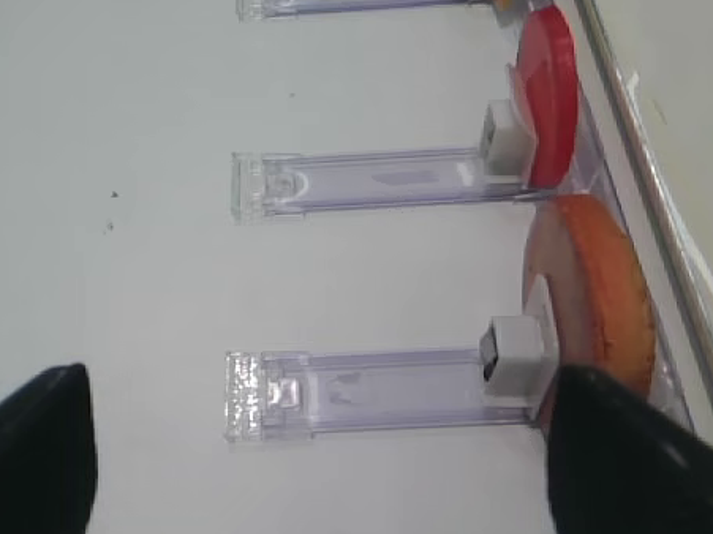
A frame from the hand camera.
- distance camera the surface at (576, 253)
Report lengths in cm.
- ~24.0 cm
- Work out how far the surface at (335, 289) is from the camera's viewpoint. Report lengths in cm.
- ~32.6 cm
- By how much does the camera's distance to the surface at (478, 210) exceed its distance to the surface at (500, 370), in cm?
- ~7.3 cm
- Along the viewing direction, how far away is the surface at (511, 308), in cm?
- ~31.6 cm
